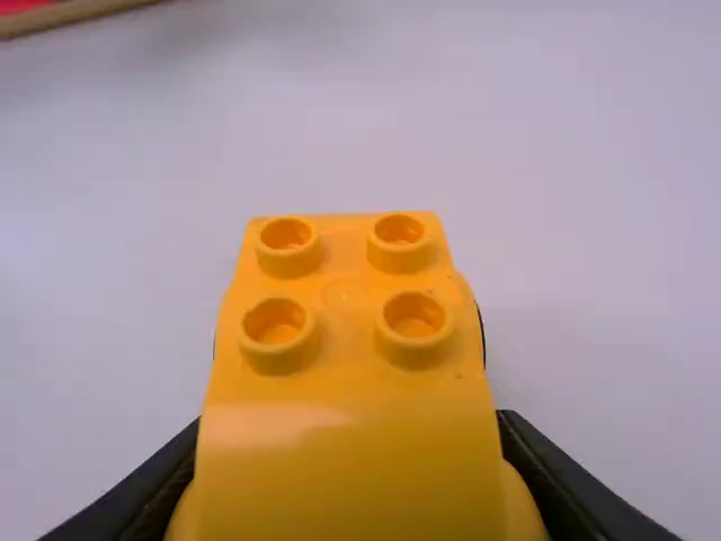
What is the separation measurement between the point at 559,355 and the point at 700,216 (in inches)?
3.41

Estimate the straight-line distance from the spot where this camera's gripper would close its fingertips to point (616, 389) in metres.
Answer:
0.081

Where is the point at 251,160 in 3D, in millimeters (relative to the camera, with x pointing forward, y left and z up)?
(222, 55, 58)

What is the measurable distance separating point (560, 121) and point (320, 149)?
11.8 cm

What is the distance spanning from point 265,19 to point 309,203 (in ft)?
0.730

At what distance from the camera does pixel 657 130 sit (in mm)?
201

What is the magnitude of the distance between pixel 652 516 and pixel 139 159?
25.9 centimetres

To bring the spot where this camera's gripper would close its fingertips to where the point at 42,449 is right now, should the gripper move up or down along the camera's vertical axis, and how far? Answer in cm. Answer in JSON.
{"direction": "down", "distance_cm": 1.9}

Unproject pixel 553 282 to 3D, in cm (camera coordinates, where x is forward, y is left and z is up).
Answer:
(15.4, -6.7, -0.2)

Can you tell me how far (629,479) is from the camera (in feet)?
0.371

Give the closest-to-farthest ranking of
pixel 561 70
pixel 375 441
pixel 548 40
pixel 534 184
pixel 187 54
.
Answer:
pixel 375 441, pixel 534 184, pixel 561 70, pixel 548 40, pixel 187 54

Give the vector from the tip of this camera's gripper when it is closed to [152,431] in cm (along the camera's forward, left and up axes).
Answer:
(4.2, 6.6, -1.4)

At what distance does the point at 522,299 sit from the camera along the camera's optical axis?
15.2 cm

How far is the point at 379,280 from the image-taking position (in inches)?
2.60

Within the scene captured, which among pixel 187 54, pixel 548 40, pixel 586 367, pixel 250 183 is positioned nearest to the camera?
pixel 586 367

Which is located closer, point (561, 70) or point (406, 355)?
point (406, 355)

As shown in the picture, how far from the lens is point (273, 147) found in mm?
227

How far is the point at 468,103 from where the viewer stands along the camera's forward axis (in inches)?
9.14

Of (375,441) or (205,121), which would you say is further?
(205,121)

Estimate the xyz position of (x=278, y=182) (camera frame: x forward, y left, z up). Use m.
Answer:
(0.208, 0.039, 0.044)

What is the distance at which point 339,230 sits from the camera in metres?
0.076

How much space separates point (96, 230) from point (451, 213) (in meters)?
0.160

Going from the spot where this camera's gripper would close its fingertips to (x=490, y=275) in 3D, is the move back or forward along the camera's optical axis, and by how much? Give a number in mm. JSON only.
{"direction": "forward", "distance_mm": 65}

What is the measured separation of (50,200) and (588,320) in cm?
24.9

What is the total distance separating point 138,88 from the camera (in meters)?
0.288

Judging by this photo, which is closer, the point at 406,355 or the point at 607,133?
the point at 406,355

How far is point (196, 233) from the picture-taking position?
7.56 inches
